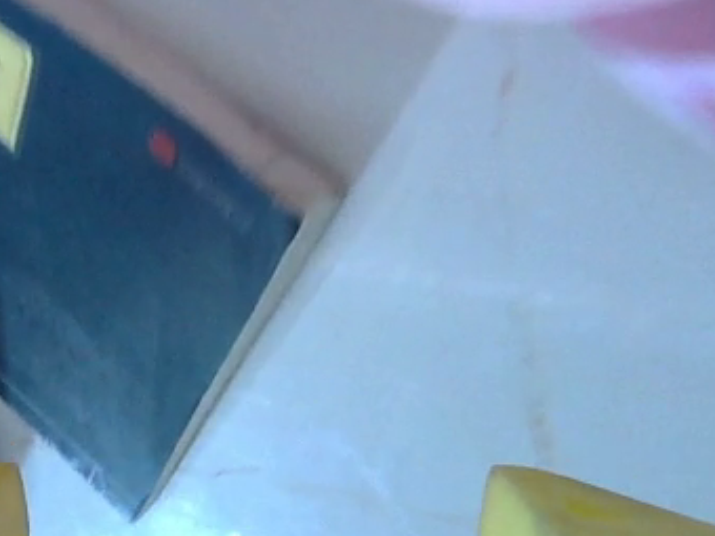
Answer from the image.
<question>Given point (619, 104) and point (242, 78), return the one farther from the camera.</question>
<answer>point (242, 78)</answer>
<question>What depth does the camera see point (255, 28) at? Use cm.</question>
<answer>17.1</answer>
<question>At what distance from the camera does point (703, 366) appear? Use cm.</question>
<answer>16.3</answer>
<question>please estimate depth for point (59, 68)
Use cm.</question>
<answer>18.1</answer>
